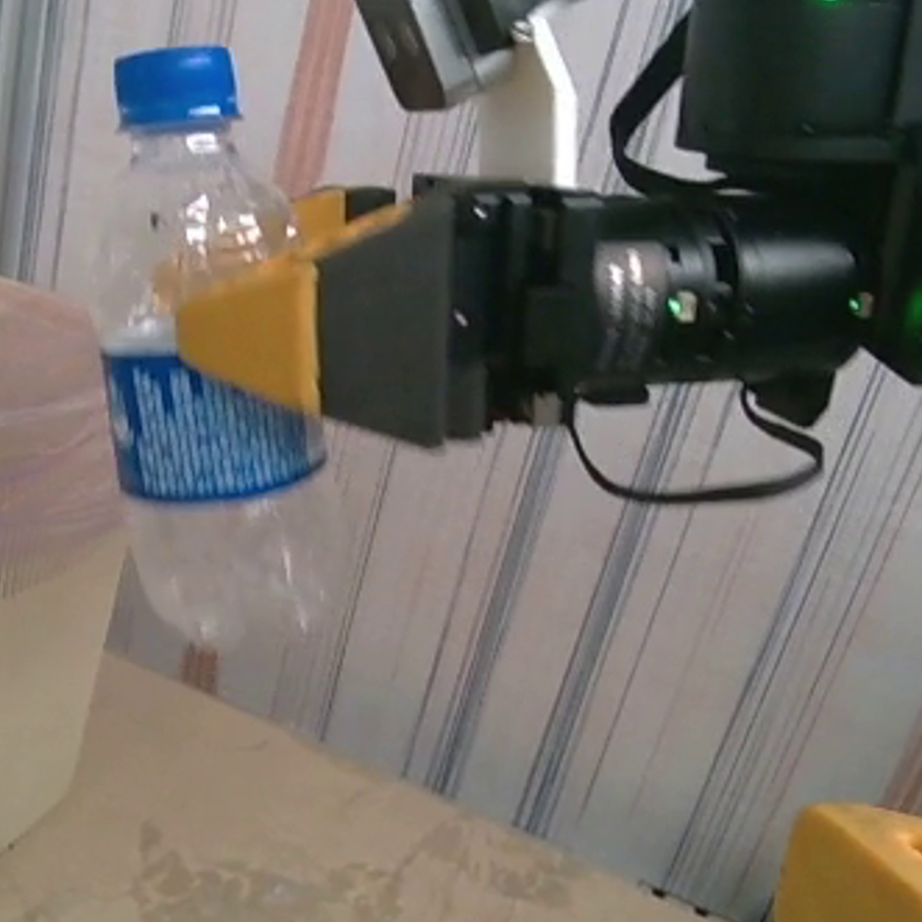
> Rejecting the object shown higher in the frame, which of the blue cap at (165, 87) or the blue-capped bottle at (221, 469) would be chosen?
The blue-capped bottle.
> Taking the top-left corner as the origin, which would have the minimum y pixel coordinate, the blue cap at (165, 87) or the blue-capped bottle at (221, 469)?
The blue cap.
